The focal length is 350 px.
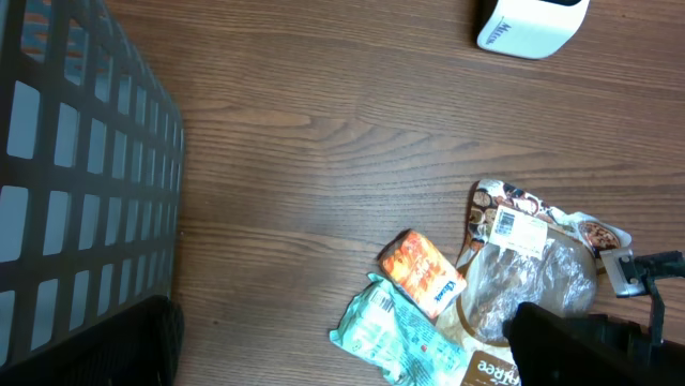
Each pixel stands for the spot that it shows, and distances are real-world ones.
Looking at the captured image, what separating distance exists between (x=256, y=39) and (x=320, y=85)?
0.084 meters

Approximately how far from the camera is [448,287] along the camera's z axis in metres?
0.333

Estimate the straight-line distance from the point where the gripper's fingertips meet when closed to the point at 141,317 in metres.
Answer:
0.049

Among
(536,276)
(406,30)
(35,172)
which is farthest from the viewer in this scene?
(406,30)

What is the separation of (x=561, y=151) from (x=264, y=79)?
33.8cm

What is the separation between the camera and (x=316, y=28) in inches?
14.79

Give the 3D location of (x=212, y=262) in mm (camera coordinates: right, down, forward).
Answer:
(-132, 69, 348)

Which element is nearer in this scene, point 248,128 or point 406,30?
point 248,128

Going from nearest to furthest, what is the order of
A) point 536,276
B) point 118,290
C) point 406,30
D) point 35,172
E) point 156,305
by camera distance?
1. point 156,305
2. point 35,172
3. point 118,290
4. point 536,276
5. point 406,30

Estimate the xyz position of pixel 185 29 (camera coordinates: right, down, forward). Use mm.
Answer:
(-167, -173, 363)

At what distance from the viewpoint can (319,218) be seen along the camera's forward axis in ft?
1.183

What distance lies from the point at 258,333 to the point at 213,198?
0.469 feet

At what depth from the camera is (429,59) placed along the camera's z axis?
1.261ft

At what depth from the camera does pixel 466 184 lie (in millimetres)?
377

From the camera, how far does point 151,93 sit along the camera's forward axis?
9.60 inches

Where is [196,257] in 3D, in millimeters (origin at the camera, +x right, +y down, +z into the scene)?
(-148, 64, 347)

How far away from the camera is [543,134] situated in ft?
1.277

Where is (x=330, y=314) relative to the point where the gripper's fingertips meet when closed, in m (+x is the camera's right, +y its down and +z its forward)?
(-0.013, 0.090, 0.259)

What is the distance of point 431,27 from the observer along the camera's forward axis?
0.387 metres

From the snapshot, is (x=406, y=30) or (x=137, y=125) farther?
(x=406, y=30)

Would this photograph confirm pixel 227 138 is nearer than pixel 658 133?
Yes

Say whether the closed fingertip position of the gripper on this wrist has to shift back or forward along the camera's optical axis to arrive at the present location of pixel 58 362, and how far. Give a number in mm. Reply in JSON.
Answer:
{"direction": "back", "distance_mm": 36}

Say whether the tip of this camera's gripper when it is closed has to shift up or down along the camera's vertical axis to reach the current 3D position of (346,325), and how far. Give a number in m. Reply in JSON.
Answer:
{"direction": "down", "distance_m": 0.097}

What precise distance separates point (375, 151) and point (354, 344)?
0.195m

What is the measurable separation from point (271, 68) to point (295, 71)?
0.086ft

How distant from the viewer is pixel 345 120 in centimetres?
37.0

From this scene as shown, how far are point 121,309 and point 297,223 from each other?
17.3 centimetres
